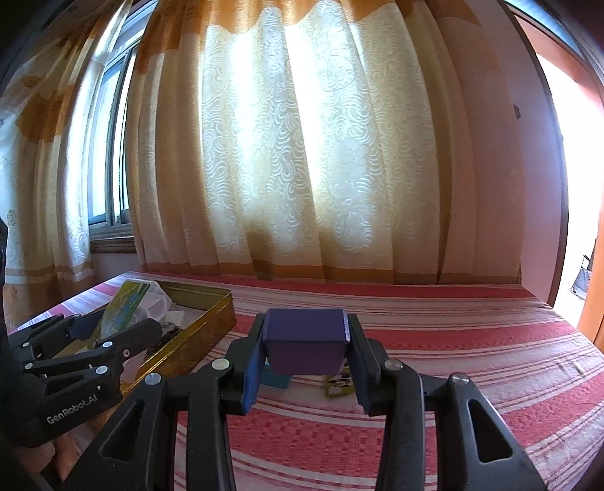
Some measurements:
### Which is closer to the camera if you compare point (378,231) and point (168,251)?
point (378,231)

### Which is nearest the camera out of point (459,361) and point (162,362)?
point (162,362)

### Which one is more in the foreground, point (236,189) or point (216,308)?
point (216,308)

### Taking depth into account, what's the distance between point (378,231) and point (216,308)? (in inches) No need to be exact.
approx. 13 inches

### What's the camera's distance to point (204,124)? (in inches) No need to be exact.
approx. 17 inches

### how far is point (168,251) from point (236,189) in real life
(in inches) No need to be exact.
approx. 11 inches

